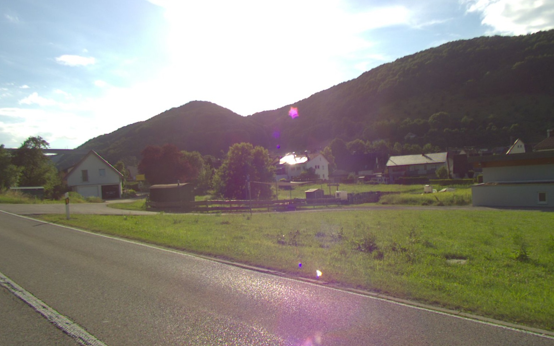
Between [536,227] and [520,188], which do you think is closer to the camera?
[536,227]

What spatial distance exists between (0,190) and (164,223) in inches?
1485

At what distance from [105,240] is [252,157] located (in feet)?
160

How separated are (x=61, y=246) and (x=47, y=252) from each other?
703 millimetres

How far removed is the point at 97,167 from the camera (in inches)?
2556

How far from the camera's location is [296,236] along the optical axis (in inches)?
471

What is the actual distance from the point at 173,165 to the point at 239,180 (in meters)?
19.8

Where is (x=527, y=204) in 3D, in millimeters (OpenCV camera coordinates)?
(21877, 2692, 31251)

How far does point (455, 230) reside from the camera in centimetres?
1429

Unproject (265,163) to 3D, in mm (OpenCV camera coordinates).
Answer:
(-1677, -1472, 55398)

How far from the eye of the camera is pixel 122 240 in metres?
9.30

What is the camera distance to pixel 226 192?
5751 cm

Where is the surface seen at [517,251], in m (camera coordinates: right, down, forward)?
(5.83, 1.85, 8.66)

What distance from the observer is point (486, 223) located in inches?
680

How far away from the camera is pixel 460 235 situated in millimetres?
12685

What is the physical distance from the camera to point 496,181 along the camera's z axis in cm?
3533

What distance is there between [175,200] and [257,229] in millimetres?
15318

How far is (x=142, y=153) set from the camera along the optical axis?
73.1 m

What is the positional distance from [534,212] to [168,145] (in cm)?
6050

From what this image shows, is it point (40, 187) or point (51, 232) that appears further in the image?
point (40, 187)

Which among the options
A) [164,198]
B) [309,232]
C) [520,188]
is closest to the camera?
[309,232]

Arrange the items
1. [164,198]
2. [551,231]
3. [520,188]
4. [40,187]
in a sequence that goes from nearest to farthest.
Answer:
[551,231] → [164,198] → [520,188] → [40,187]
